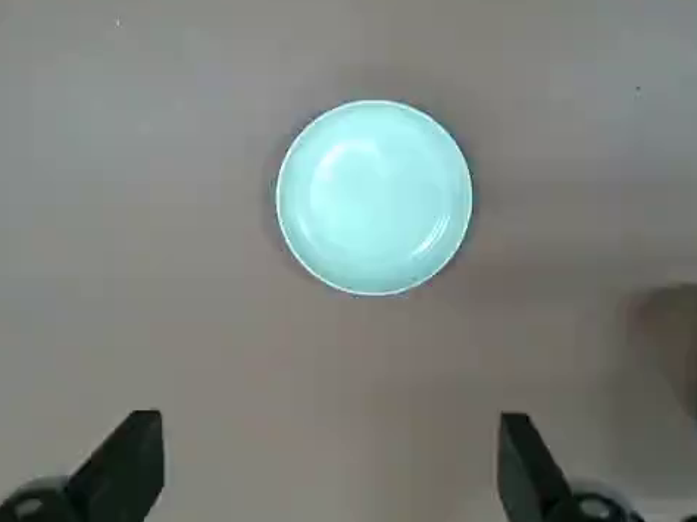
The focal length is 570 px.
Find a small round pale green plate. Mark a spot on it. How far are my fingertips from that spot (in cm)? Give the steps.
Where the fingertips would meet: at (334, 421), depth: about 15.6 cm
Small round pale green plate: at (372, 183), depth: about 59.0 cm
Ahead = object depth - fingertip depth = 59.0 - 15.6 = 43.4 cm
Right of the fingertips: about 1.7 cm
Down from the fingertips: about -10.5 cm
Distance = sqrt(ahead^2 + right^2 + down^2) = sqrt(43.4^2 + 1.7^2 + (-10.5)^2) = 44.7 cm
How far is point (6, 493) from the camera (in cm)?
64.9
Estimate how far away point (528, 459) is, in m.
0.114
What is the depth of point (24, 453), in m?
0.642
